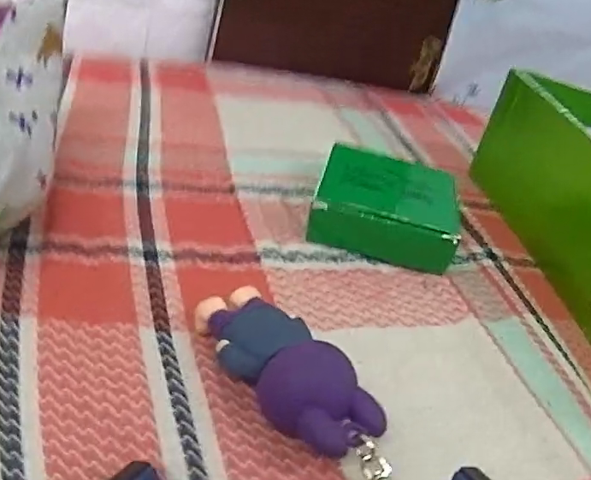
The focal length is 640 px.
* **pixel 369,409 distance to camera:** 7 in
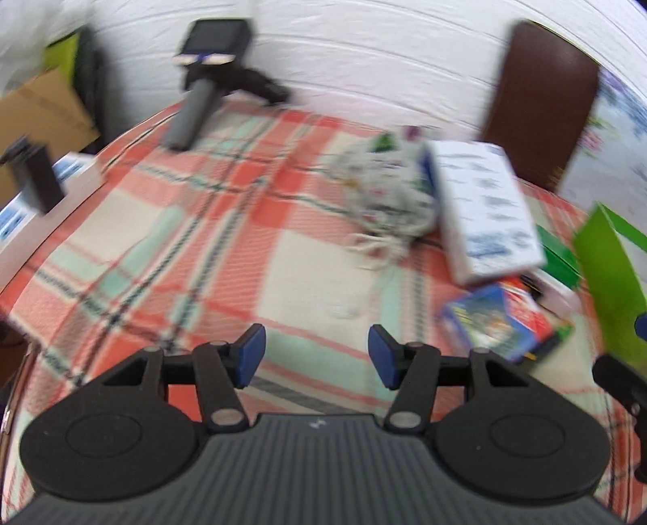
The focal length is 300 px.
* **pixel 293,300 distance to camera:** 8 in
